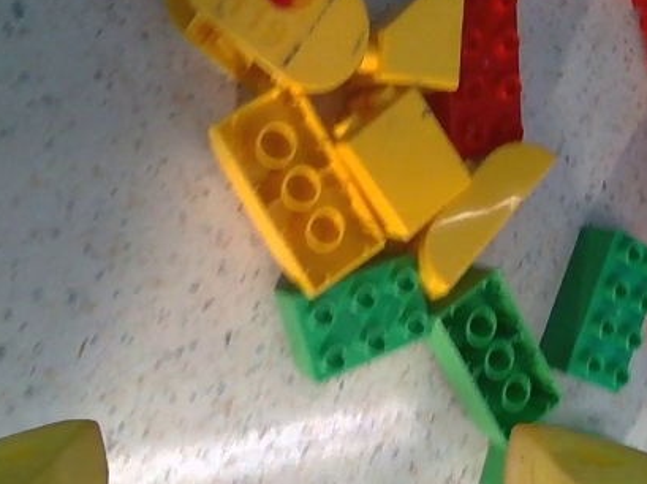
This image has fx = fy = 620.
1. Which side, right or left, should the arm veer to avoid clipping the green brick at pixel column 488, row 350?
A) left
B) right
A)
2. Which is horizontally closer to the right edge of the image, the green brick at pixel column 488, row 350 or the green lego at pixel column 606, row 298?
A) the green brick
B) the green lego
B)
